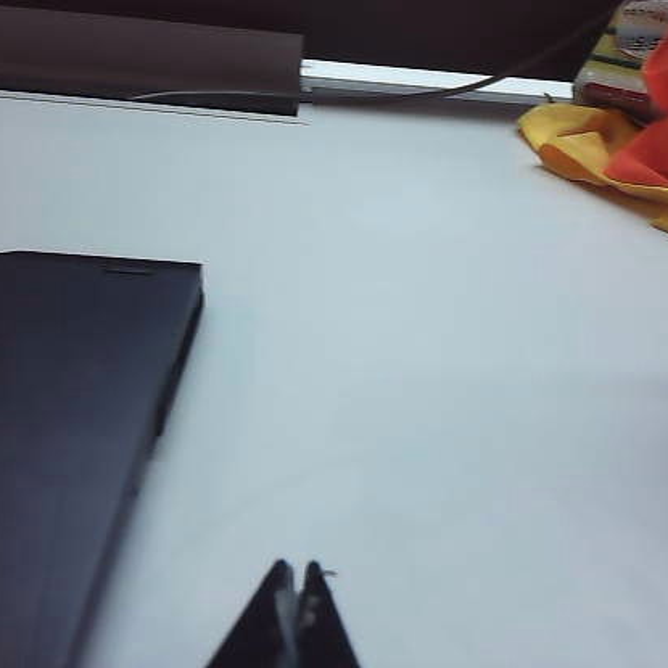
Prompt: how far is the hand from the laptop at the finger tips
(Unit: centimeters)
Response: About 24 centimetres.

